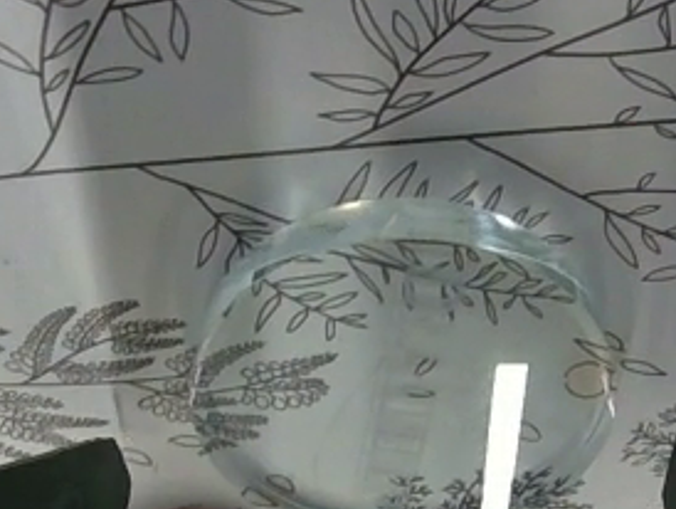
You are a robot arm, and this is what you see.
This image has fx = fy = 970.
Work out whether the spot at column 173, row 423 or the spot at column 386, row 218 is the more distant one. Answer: The spot at column 173, row 423 is deeper.
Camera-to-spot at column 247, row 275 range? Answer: Close to 139 millimetres.
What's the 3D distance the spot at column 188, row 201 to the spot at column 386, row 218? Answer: They're about 27 millimetres apart.
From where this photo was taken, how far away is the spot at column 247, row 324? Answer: I'd estimate 144 millimetres.
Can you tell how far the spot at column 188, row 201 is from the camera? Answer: About 133 millimetres.
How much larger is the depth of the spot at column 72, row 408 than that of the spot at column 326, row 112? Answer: Roughly 32 millimetres.
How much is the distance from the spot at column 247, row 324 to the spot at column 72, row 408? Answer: Straight line: 34 millimetres.
